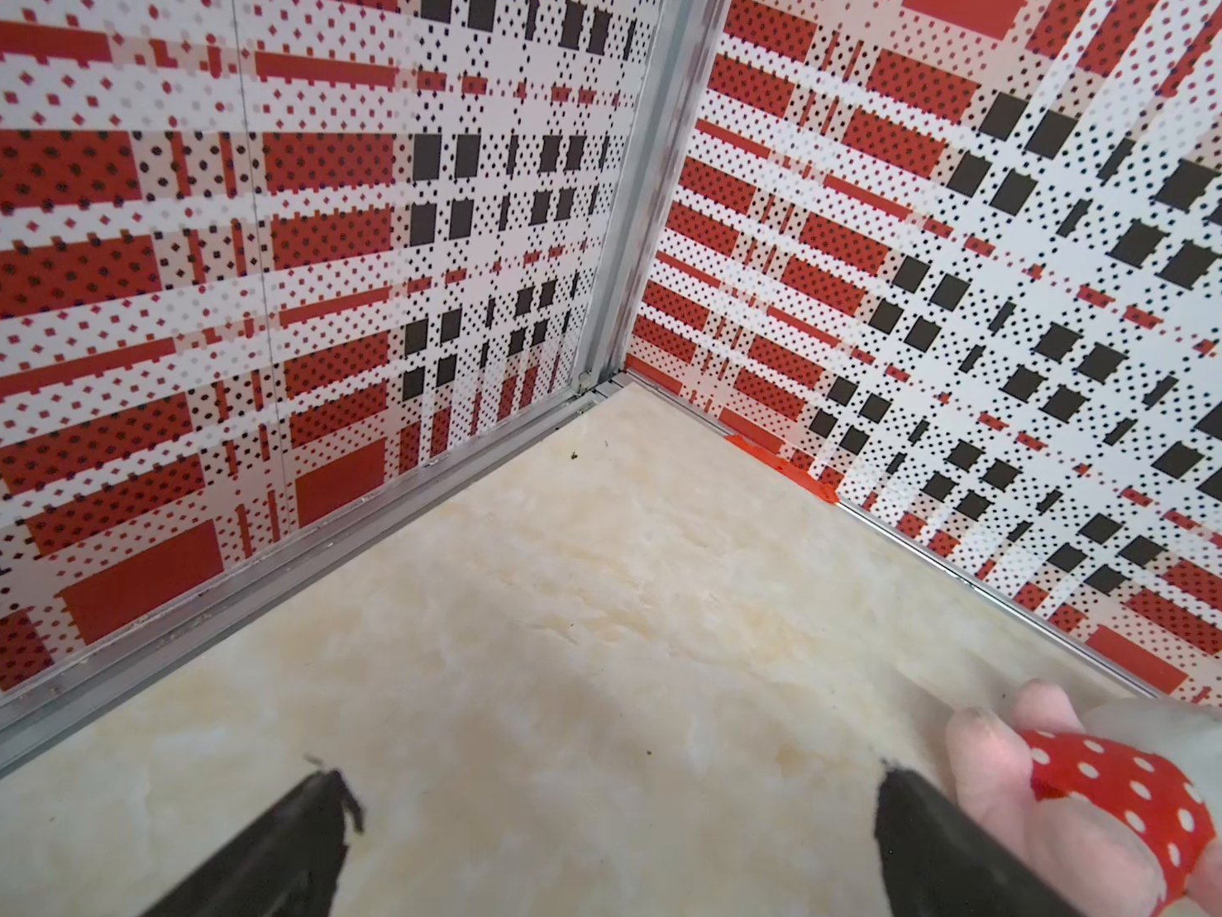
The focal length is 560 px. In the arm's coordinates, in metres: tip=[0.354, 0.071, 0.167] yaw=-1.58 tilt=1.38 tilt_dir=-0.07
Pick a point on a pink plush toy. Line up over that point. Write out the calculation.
Pink plush toy: pixel (1148, 804)
Going straight down, the gripper lands: below the picture
Offset right in the picture ≈ 0.280 m
Offset up in the picture ≈ 0.070 m
Picture right, in the arm's axes = (cos(yaw), sin(yaw)) = (cos(-1.58), sin(-1.58)) = (-0.009, -1.000)
Picture up, in the arm's axes = (-sin(yaw), cos(yaw)) = (1.000, -0.009)
Move = offset right · picture right + offset up · picture up = 0.280 · (-0.009, -1.000) + 0.070 · (1.000, -0.009) = (0.067, -0.281) m
Goal = tip + move = (0.354, 0.071) + (0.067, -0.281) = (0.421, -0.210) m
Length of the move = √(0.067² + (-0.281)²) = 0.289 m
Lined up before the move (within 0.02 m)? 0.289 ≥ 0.02, so no
